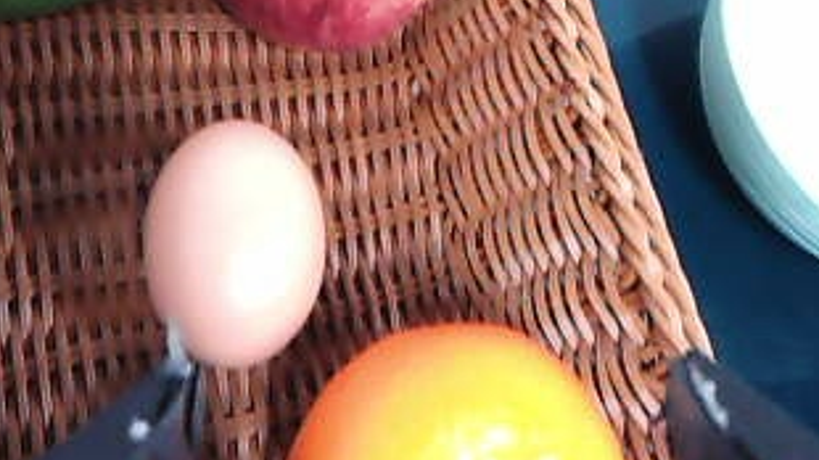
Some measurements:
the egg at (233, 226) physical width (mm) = 43
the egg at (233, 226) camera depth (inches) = 11.1
